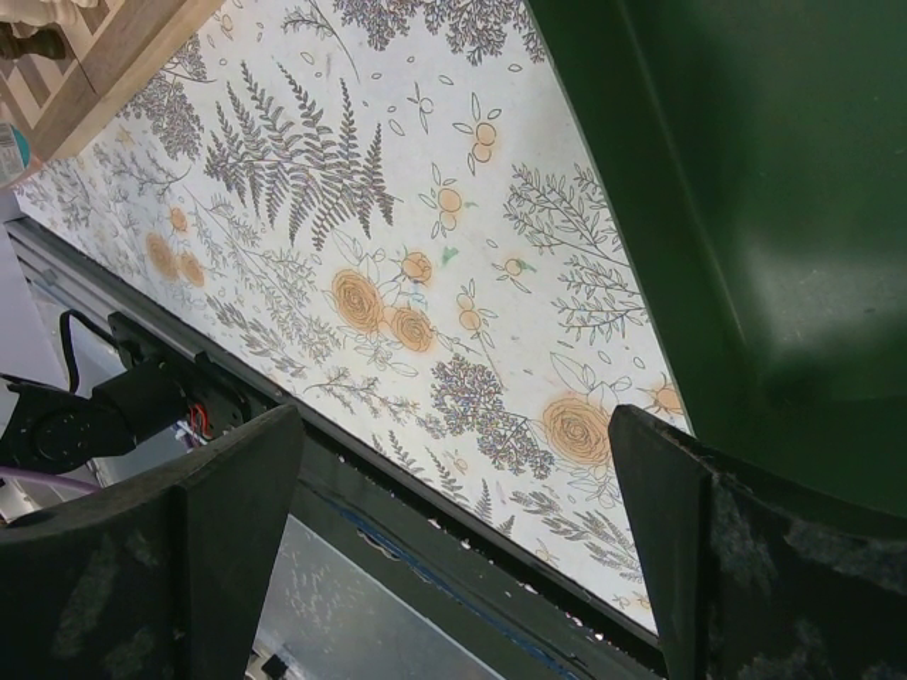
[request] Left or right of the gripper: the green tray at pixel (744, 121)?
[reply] right
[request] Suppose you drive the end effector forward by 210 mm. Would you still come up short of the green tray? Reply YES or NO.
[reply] NO
